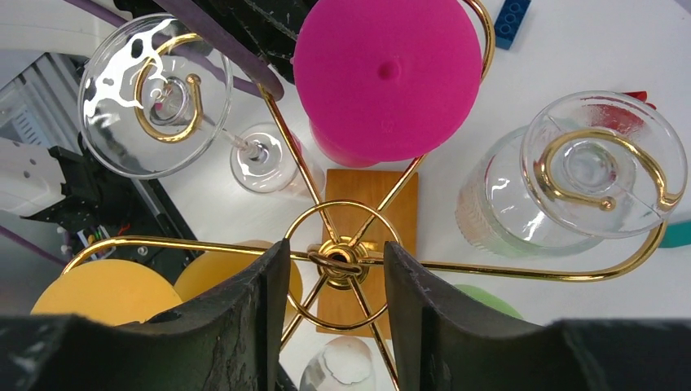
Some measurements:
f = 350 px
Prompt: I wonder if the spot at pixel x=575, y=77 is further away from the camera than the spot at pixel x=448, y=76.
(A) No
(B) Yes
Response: B

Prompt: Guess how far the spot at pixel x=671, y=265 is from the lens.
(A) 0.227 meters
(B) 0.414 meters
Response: B

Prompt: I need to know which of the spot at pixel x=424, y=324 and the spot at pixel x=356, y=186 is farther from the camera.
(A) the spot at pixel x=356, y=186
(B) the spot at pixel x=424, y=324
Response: A

